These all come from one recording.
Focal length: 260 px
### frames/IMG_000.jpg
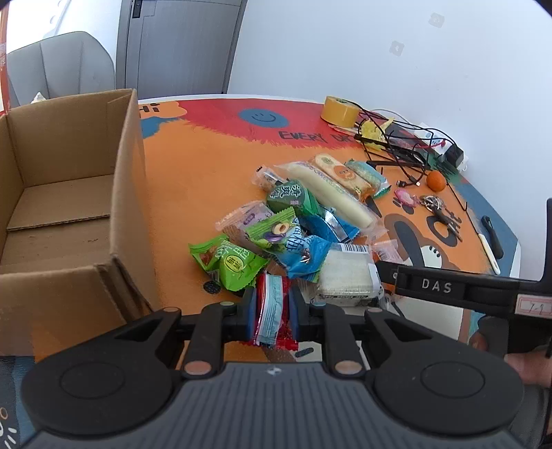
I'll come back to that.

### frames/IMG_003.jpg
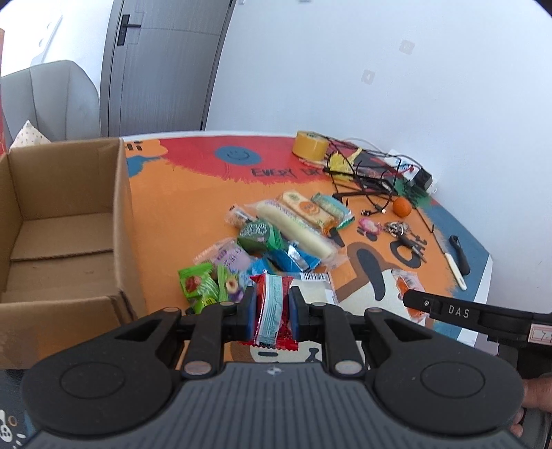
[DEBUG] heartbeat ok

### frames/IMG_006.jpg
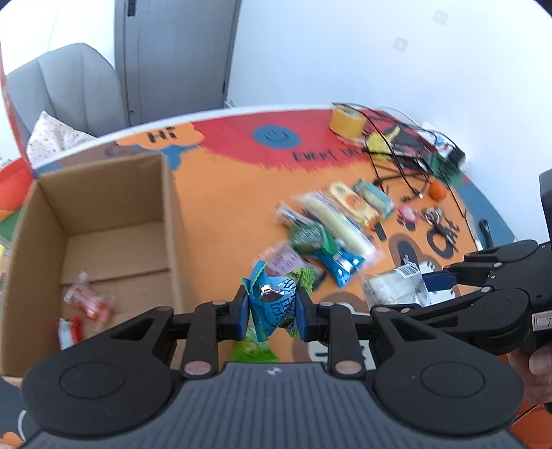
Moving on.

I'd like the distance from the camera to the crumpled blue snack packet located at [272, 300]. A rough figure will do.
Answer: It's about 5 inches away.
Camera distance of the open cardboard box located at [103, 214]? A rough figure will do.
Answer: About 10 inches from the camera.
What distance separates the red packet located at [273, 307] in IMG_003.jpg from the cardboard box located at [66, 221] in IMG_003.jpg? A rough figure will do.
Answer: Looks like 11 inches.
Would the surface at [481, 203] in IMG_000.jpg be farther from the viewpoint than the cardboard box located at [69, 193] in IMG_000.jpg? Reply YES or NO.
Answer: YES
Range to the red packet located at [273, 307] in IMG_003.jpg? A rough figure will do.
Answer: It's roughly 5 inches from the lens.
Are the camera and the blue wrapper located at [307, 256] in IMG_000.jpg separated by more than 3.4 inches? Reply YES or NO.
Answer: YES
